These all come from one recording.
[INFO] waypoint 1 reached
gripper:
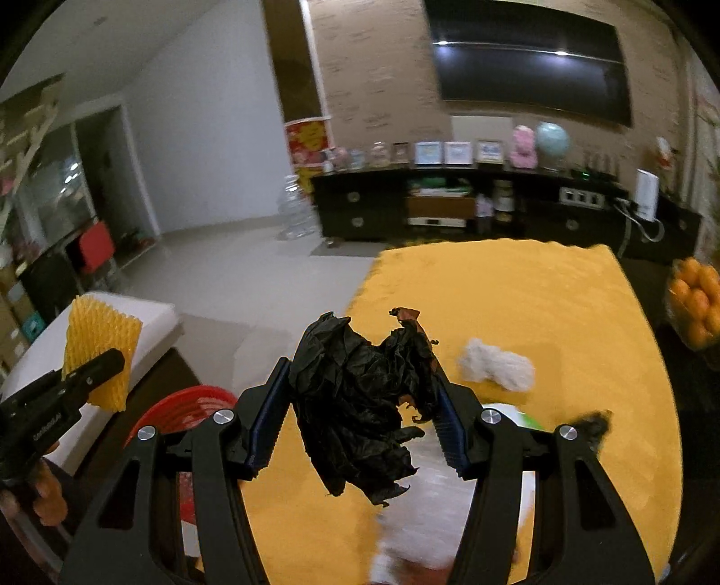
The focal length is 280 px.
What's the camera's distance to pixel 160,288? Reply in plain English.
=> Close to 1.69 m.
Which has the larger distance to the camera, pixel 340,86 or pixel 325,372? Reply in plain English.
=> Pixel 340,86, by depth.
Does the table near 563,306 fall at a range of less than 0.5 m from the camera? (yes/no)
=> Yes.
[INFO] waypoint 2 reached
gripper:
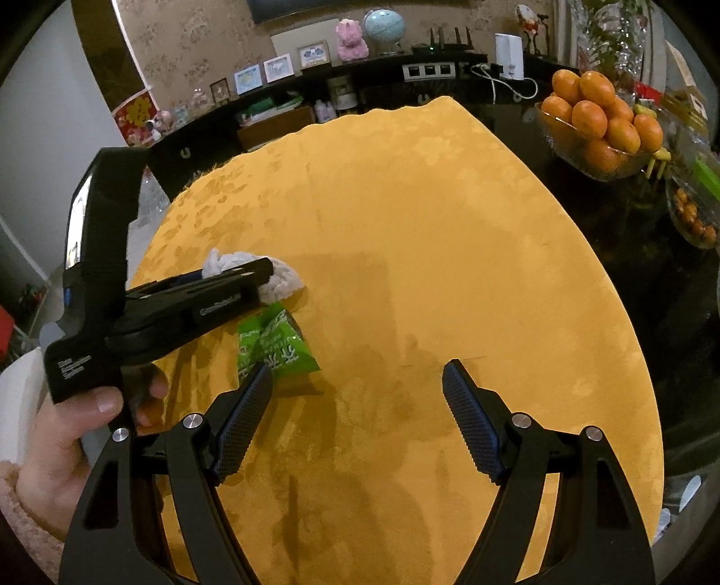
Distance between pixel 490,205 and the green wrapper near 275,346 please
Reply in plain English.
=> Best guess: 0.22 m.
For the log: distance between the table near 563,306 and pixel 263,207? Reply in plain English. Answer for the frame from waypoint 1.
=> Around 2.29 m, point to point.
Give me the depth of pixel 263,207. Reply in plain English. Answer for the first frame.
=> The camera is 2.19 m from pixel 263,207.
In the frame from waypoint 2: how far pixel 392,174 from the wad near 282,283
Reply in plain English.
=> They're about 0.18 m apart.
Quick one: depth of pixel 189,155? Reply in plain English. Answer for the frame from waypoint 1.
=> I'd estimate 2.09 m.
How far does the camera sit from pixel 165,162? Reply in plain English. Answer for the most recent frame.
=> Depth: 0.99 m.
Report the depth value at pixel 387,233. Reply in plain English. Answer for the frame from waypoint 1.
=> 1.44 m from the camera.
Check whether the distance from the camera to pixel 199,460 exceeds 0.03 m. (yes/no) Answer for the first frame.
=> Yes.
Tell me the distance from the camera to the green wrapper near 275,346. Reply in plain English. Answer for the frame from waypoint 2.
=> Close to 0.16 m.
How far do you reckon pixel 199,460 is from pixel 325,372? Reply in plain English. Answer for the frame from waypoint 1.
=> About 0.06 m, straight-line.
